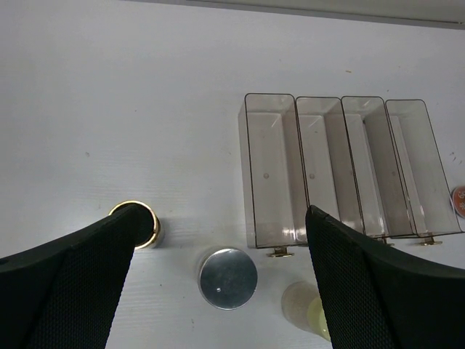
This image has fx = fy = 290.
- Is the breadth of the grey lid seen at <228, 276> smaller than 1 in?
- no
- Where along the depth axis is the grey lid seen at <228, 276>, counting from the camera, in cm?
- It's 27.1 cm away.
